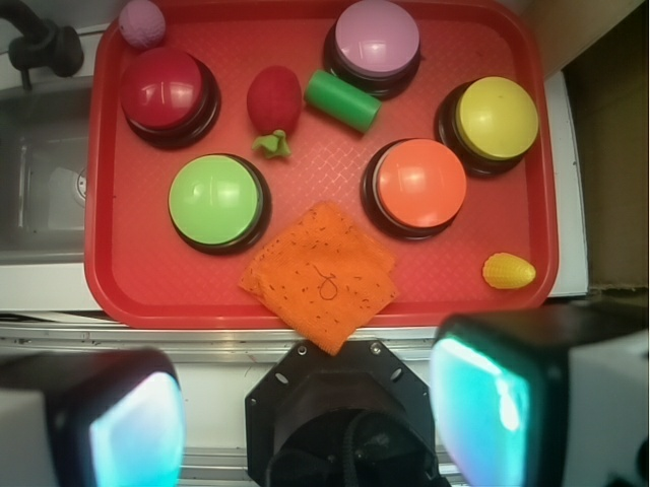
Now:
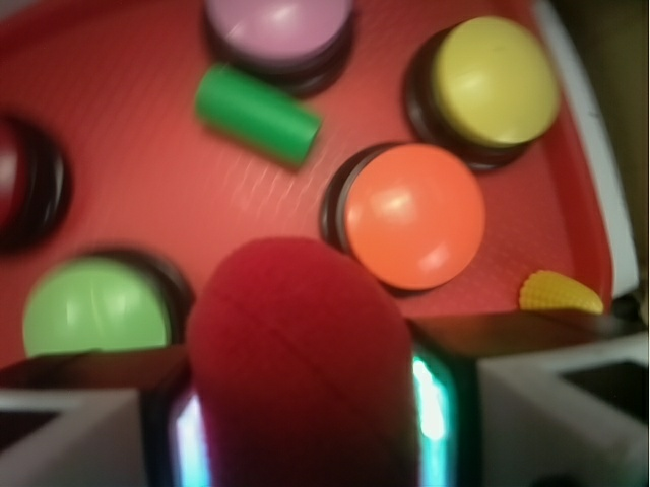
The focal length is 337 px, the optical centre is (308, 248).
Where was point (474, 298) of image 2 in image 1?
[451, 258]
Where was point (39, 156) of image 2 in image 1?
[208, 90]
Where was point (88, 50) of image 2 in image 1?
[250, 37]
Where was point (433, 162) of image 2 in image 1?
[441, 154]
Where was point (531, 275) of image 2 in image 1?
[496, 254]
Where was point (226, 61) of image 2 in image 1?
[334, 66]
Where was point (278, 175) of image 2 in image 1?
[346, 141]
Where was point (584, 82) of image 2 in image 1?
[574, 140]
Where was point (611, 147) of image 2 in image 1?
[584, 190]
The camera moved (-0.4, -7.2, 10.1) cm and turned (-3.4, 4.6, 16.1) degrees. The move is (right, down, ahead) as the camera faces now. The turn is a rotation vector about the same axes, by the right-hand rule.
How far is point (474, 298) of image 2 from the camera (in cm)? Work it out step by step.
Same point in image 1: (451, 258)
Lens distortion: small
Without the rotation = (451, 258) rotated by (3.4, -4.6, -16.1) degrees = (415, 203)
Shift in y = 203 - 298 = -95 px
Pixels from centre = 203 - 248 = -45 px
Depth = (focal length · move down - pixels from centre · move ahead) / shift = (337 · (-7.2) - (-45) · 10.1) / (-95) = (-2426.4 - (-454.5)) / (-95) = -1971.9 / (-95) = 20.8 cm
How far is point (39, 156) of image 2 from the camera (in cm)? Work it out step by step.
Same point in image 1: (208, 90)
Lens distortion: too large to triangulate
Estimated depth ≈ 16.3 cm
